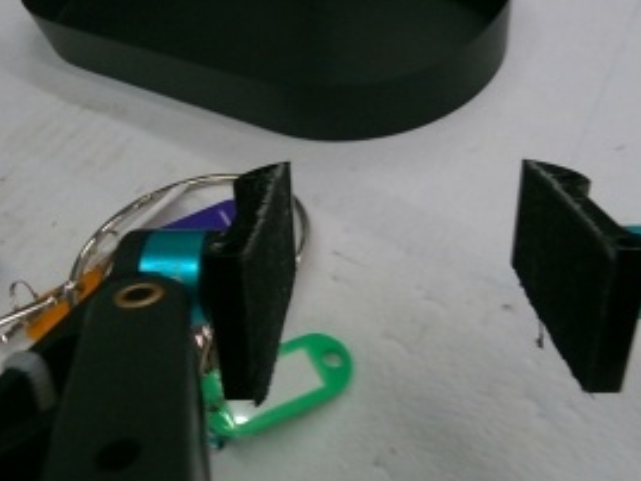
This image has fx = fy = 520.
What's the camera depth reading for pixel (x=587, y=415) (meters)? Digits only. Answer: 0.141
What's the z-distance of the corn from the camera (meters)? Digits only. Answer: Can't see any corn.
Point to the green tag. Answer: (x=294, y=394)
